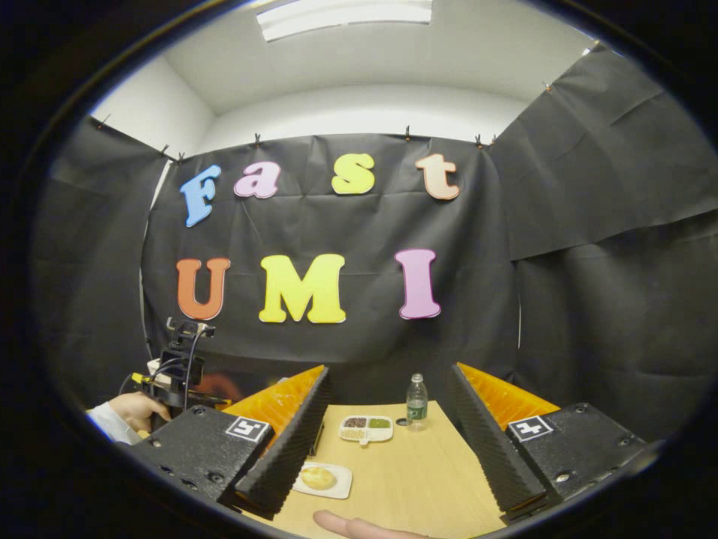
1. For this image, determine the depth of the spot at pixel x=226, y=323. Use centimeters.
I'd estimate 87.4 centimeters.
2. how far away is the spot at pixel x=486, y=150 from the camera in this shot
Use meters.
Roughly 1.045 meters from the viewpoint.
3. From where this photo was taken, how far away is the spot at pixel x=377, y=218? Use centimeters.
About 99.3 centimeters.
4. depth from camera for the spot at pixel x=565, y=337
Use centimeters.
Close to 52.5 centimeters.
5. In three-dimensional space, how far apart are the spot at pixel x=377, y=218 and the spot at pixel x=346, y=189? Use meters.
My estimate is 0.213 meters.
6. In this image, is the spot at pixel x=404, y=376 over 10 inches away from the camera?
yes
